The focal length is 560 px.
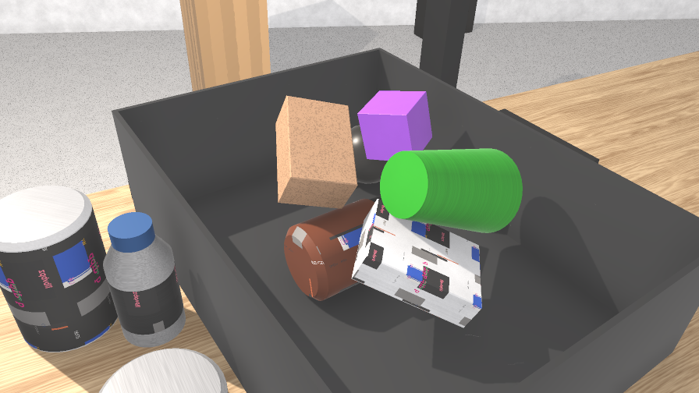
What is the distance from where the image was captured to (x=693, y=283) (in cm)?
37.3

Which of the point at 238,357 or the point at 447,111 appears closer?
the point at 238,357

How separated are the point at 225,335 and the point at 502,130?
305 millimetres

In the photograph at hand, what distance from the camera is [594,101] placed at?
821 mm

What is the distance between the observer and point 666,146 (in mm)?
722

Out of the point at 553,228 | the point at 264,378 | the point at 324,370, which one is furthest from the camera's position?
the point at 553,228

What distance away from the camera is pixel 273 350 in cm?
31.7

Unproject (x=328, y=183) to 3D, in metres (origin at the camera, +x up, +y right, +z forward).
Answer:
(0.010, -0.016, 0.444)

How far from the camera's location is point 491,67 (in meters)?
2.716

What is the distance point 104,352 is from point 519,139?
390mm

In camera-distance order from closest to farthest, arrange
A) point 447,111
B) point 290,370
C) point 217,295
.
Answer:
point 290,370, point 217,295, point 447,111

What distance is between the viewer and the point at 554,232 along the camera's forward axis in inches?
20.01

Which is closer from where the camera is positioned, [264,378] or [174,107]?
[264,378]

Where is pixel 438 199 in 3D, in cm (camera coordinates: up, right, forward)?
(-0.2, 6.7, 41.9)

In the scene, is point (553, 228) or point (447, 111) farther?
point (447, 111)

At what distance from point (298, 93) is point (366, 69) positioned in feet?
0.296

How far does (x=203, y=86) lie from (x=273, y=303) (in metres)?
1.630

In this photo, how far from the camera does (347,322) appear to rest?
461 millimetres

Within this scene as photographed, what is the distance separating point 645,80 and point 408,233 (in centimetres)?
65.8

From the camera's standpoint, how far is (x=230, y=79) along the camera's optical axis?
6.460 feet

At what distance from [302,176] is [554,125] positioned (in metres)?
0.457

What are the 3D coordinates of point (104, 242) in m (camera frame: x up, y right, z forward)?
(-0.044, -0.234, 0.536)

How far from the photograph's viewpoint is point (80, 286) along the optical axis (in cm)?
40.5
